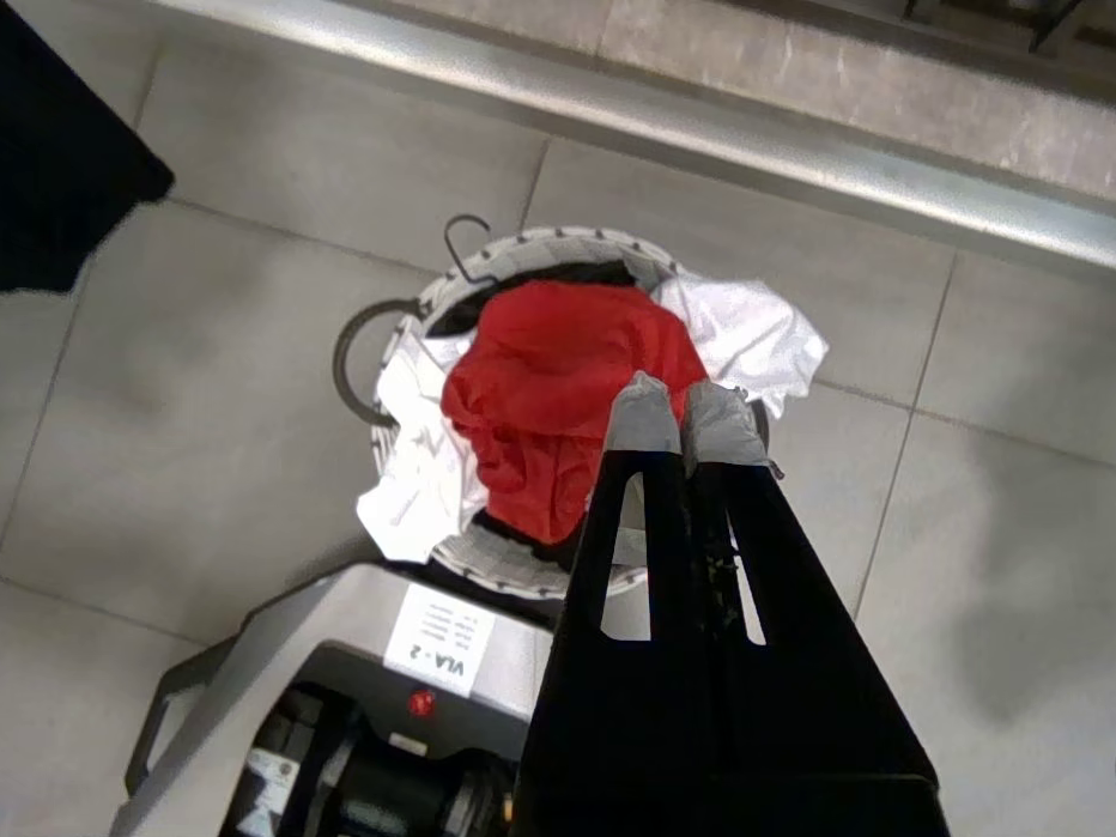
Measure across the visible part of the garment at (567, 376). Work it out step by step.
Real size ≈ 21.8 cm
Edges: (479, 471), (644, 295)
Size in pixels = √((644 - 479)² + (471 - 295)²) = 241 px
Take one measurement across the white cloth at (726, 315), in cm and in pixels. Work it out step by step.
Real size ≈ 16.1 cm
Edges: (683, 273), (805, 394)
Size in pixels = √((805 - 683)² + (394 - 273)²) = 172 px
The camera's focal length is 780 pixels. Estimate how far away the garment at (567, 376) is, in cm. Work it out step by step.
Depth = focal length × real size / size in pixels = 780 × 21.8 / 241 = 70.6 cm
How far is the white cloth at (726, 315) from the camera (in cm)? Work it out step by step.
Depth = focal length × real size / size in pixels = 780 × 16.1 / 172 = 73.0 cm
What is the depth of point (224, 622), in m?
1.095
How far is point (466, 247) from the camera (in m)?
1.096
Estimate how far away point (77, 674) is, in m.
1.102
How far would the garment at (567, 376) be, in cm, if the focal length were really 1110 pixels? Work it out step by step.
Depth = focal length × real size / size in pixels = 1110 × 21.8 / 241 = 100.4 cm
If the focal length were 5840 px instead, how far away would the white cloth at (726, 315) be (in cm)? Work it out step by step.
Depth = focal length × real size / size in pixels = 5840 × 16.1 / 172 = 546.7 cm
